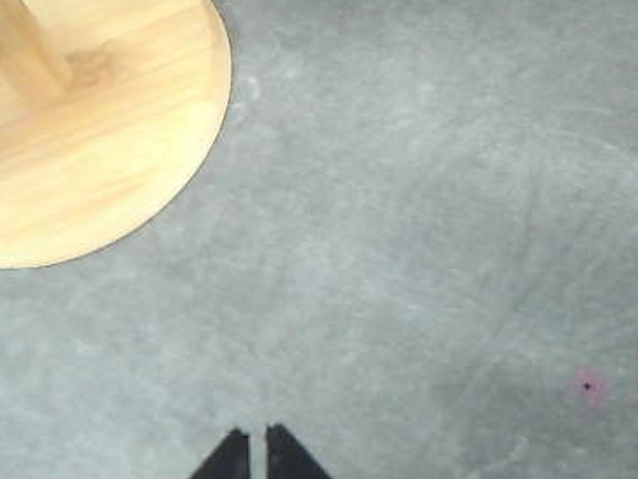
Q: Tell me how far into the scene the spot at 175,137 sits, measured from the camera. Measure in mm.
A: Close to 288 mm.
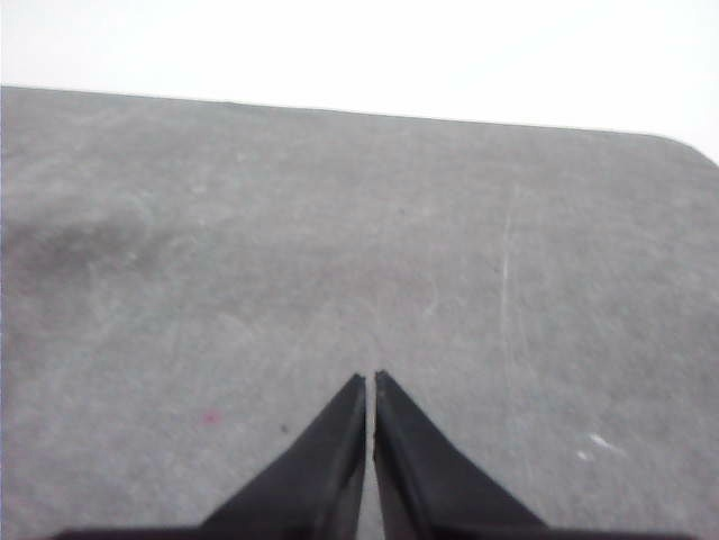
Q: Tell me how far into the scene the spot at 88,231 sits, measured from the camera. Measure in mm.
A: Close to 394 mm.
